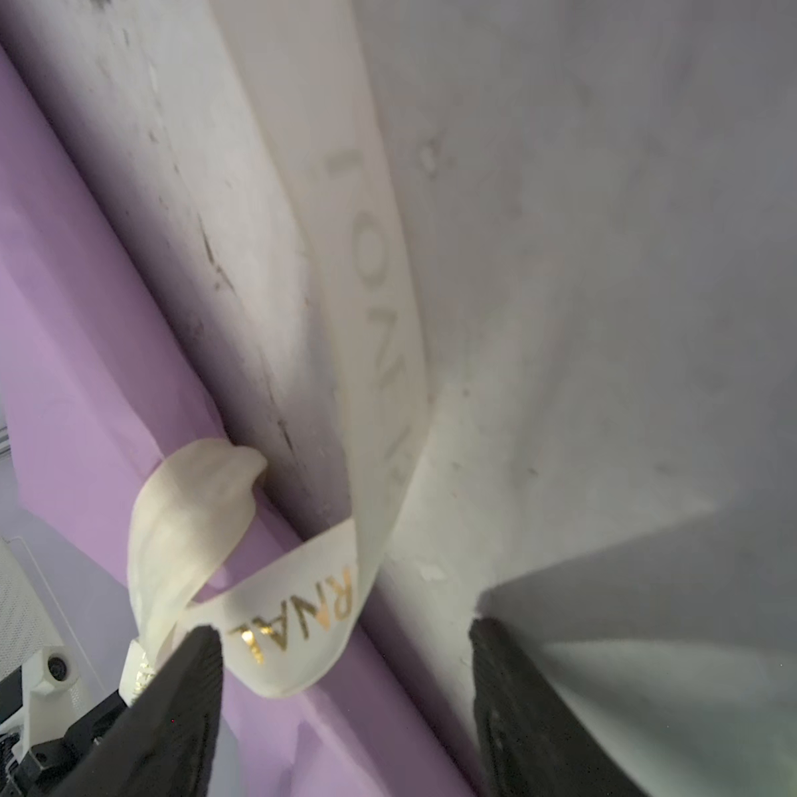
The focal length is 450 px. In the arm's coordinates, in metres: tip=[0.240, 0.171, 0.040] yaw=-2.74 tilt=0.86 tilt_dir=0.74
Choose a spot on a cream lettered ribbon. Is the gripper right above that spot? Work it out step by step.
Cream lettered ribbon: pixel (283, 618)
Where the gripper would land: (338, 640)
Gap right in the picture ≈ -0.013 m
Gap up in the picture ≈ -0.002 m
Picture right, in the arm's axes = (cos(yaw), sin(yaw)) = (cos(-2.74), sin(-2.74)) = (-0.920, -0.391)
Picture up, in the arm's axes = (-sin(yaw), cos(yaw)) = (0.391, -0.920)
Move = gap right × picture right + gap up × picture up = -0.013 × (-0.920, -0.391) + (-0.002) × (0.391, -0.920) = (0.011, 0.007) m
Goal = tip + move = (0.240, 0.171) + (0.011, 0.007) = (0.251, 0.178) m
Distance to move = √(0.011² + 0.007²) = 0.013 m
Lined up (within 0.02 m)? 0.013 < 0.02, so yes
